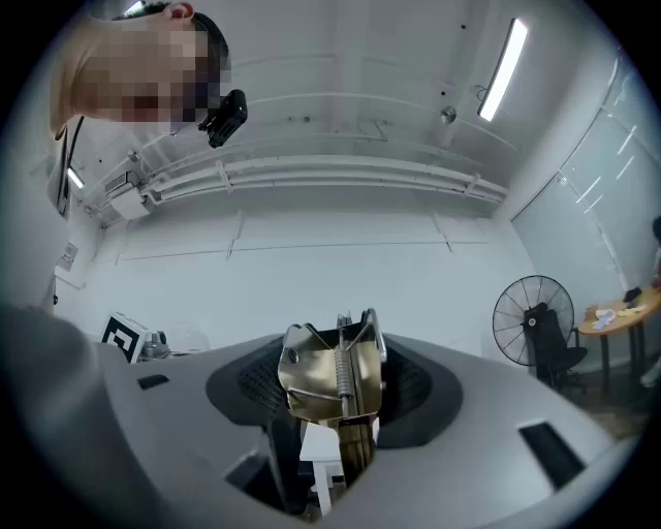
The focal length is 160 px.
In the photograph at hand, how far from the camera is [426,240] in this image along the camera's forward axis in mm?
1597

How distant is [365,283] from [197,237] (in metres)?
1.941

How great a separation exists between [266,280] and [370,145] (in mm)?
1935

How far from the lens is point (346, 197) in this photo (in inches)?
72.94

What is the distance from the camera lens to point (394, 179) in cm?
145.1

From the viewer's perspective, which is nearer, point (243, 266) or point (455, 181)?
point (243, 266)

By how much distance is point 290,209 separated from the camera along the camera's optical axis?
5.640ft

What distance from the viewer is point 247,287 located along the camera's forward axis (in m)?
1.266

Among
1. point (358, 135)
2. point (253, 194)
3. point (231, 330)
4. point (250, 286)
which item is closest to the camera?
point (231, 330)

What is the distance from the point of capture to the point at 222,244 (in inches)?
57.53

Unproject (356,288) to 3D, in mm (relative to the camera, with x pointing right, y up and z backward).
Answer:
(212, -242, -1308)

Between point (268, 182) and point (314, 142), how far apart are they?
74.9 centimetres

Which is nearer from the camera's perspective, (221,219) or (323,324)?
(323,324)

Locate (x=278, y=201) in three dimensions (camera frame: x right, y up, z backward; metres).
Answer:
(-0.653, 0.711, -1.776)

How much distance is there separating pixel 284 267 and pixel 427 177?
1791 millimetres

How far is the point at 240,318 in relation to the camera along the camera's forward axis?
1.138 metres

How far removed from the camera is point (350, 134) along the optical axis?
1497mm
